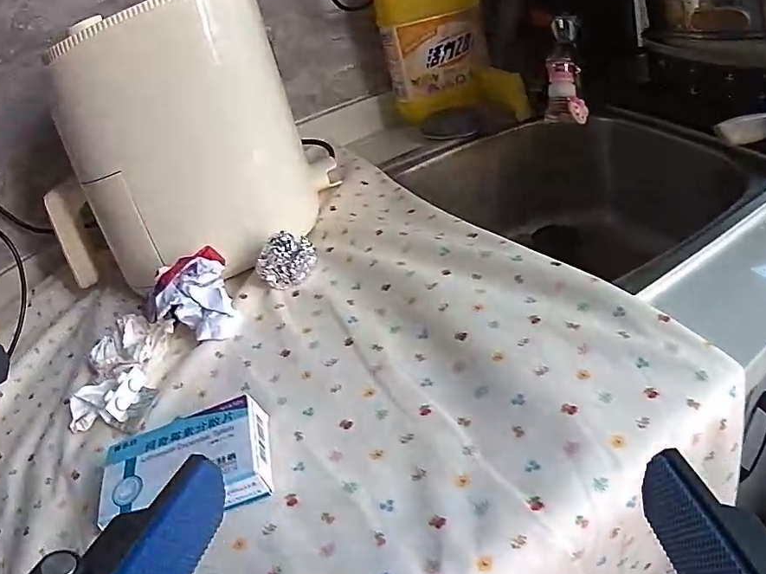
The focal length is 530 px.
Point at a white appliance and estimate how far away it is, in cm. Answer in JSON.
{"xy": [169, 98], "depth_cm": 34.7}
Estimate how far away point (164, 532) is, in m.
0.081
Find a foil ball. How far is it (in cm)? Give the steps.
Pixel: (289, 258)
Endpoints: (273, 287), (298, 236)
Apparent span = √((298 - 273)² + (287 - 236)²) = 57 px
Actual span ≈ 4.6 cm
Distance from the camera = focal length · actual span / apparent span = 530 · 4.6 / 57 = 42.8 cm
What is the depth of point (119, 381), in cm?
32.6
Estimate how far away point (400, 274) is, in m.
0.391
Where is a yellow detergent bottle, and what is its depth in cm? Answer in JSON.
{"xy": [428, 11], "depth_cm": 59.1}
